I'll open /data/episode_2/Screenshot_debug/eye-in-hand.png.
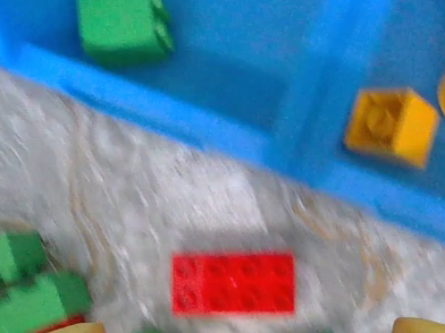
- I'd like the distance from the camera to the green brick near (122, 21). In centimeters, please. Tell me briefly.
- Around 23.2 centimeters.
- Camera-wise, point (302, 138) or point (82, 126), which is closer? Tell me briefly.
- Point (302, 138), by the look of it.
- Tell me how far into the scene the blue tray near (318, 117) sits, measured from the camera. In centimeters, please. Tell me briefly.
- Around 16.3 centimeters.
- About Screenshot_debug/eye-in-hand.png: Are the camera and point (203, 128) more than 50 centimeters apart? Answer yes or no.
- no
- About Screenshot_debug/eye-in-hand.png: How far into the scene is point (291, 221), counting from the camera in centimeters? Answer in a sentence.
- It's about 24.4 centimeters away.
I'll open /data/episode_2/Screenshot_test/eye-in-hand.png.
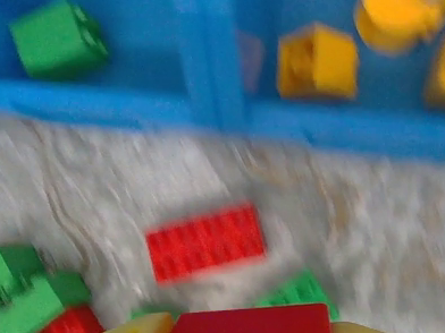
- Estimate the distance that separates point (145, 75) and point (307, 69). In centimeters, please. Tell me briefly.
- About 10.2 centimeters apart.
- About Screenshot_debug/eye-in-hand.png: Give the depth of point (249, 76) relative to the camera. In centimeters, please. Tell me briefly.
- About 25.4 centimeters from the camera.
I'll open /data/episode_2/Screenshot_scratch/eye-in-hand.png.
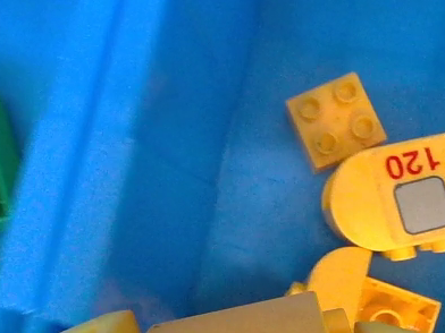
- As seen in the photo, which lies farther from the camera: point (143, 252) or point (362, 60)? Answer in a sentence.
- Point (362, 60), it's more distant.
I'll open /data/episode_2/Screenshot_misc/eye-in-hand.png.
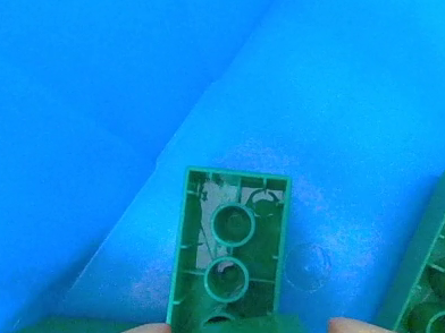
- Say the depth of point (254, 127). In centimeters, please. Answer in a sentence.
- It's 15.6 centimeters away.
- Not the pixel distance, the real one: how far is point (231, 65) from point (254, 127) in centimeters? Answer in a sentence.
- It's about 2.4 centimeters.
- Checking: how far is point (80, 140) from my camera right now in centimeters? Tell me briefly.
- Approximately 10.6 centimeters.
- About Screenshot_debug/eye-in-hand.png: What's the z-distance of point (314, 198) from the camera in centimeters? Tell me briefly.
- Roughly 24.5 centimeters.
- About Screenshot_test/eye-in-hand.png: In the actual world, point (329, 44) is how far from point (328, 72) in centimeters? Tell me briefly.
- 1.5 centimeters
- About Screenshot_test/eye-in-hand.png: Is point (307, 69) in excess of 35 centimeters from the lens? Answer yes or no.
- no
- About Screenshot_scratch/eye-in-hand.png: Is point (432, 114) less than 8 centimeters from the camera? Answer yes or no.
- no
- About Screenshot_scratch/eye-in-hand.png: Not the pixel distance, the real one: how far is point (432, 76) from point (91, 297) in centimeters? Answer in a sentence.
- It comes to 17.3 centimeters.
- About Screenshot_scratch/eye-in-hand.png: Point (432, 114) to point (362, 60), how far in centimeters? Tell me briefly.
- Around 3.9 centimeters.
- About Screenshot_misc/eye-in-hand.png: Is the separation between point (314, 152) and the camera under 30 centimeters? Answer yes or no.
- yes
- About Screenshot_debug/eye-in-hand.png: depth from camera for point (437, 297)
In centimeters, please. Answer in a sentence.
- It's 23.0 centimeters away.
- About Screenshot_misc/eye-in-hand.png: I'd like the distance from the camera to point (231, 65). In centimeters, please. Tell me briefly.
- Looks like 16.0 centimeters.
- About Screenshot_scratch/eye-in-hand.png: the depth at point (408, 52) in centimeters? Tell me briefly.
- About 19.7 centimeters.
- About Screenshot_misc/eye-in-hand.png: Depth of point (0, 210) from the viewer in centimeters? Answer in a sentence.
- Point (0, 210) sits about 9.6 centimeters away.
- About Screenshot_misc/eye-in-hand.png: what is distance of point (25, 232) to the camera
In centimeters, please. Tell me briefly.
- Estimated at 10.9 centimeters.
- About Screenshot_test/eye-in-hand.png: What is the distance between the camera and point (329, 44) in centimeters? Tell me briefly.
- Roughly 23.5 centimeters from the viewpoint.
